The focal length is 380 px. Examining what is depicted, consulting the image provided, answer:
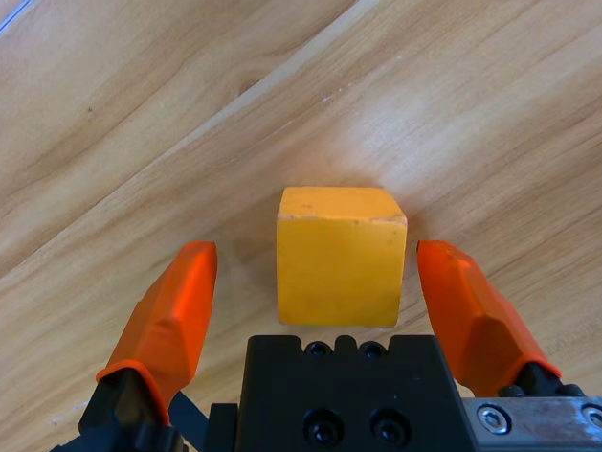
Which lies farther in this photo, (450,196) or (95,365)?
(95,365)

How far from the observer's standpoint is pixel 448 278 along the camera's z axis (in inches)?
4.87

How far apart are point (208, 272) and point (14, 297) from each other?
0.359 feet

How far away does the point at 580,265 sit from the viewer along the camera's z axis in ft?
0.521

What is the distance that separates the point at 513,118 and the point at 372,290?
8.6 centimetres

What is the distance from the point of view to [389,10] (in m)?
0.129

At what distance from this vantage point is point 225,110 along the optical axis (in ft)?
0.466

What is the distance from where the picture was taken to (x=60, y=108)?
0.143 metres

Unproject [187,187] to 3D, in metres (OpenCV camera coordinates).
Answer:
(-0.046, -0.016, 0.152)

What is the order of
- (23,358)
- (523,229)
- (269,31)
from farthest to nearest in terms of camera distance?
(23,358) > (523,229) > (269,31)

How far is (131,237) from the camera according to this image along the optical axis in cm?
16.1

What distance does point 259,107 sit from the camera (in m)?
0.141

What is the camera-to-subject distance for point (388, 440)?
65 millimetres

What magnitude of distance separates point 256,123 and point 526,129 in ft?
0.337

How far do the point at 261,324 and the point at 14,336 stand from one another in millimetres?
122

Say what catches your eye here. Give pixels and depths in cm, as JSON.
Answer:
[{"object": "small matte yellow cube", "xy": [340, 257], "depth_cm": 11.6}]

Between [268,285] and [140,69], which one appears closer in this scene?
[140,69]

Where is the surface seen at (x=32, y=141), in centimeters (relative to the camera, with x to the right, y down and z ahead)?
(-10.7, -3.4, 14.8)
